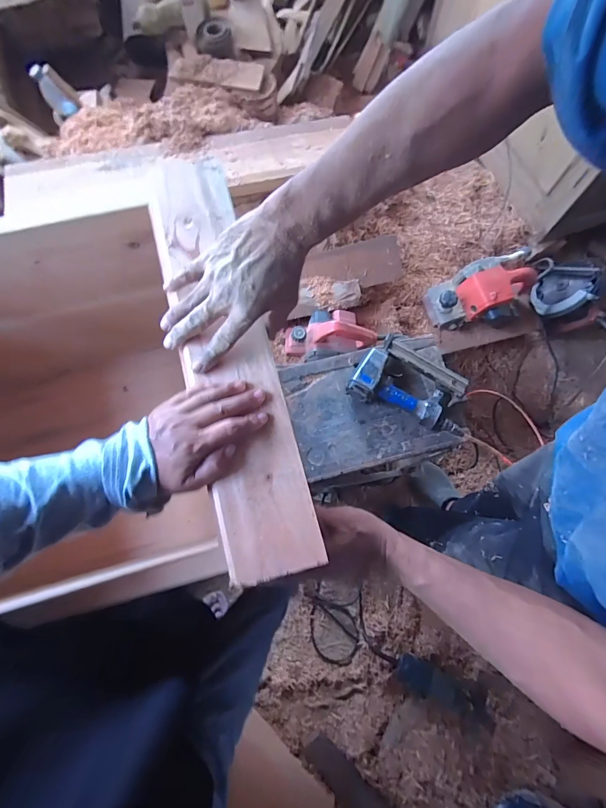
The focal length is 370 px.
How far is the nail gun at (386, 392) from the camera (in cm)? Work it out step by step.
Edges: (347, 384), (463, 434)
True size ≈ 26.7 cm
Size in the image = sqrt((463 - 347)^2 + (434 - 384)^2) = 126 px
Depth = focal length * true size / size in the image = 370 * 26.7 / 126 = 78.4 cm
